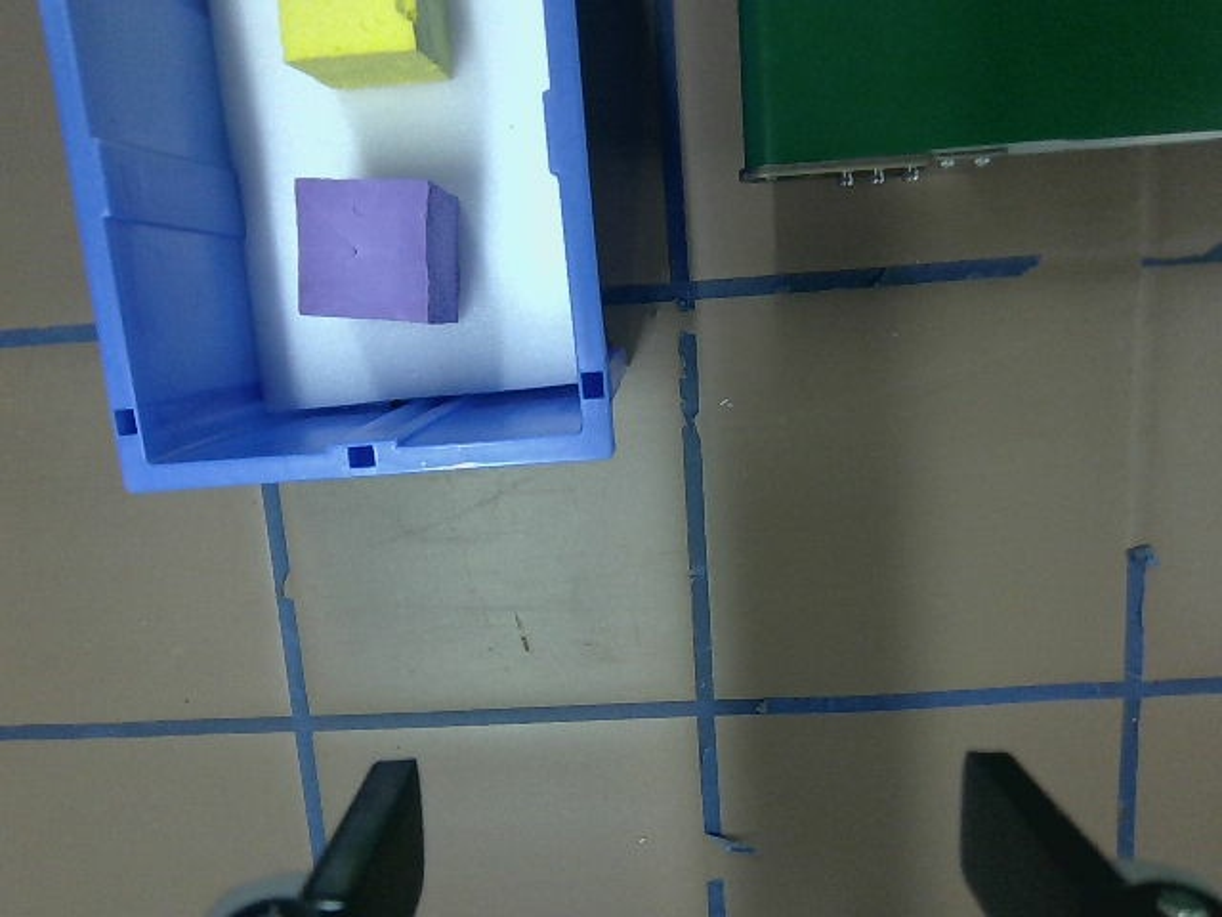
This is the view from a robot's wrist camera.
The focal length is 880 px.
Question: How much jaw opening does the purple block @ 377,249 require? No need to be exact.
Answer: 0.07 m

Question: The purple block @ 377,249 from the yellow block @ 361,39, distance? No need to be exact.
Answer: Somewhere around 0.09 m.

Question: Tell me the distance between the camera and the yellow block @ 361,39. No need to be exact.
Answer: Depth: 0.37 m.

